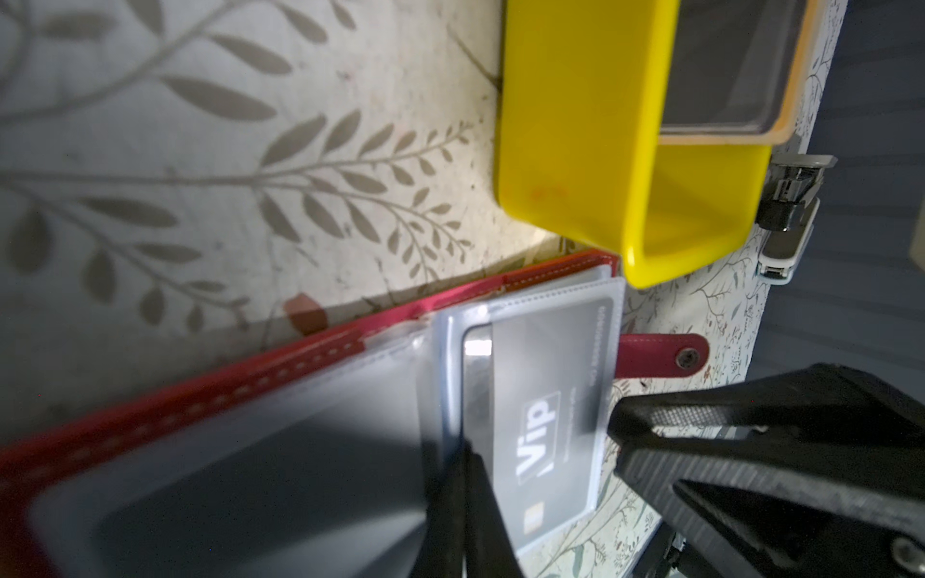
How far across, left or right, is the red card holder at 151,415 from the jaws?
=> 5 cm to the left.
In the camera on the hand, the red card holder at 151,415 is how much up or down from the gripper center line?
=> 5 cm up.
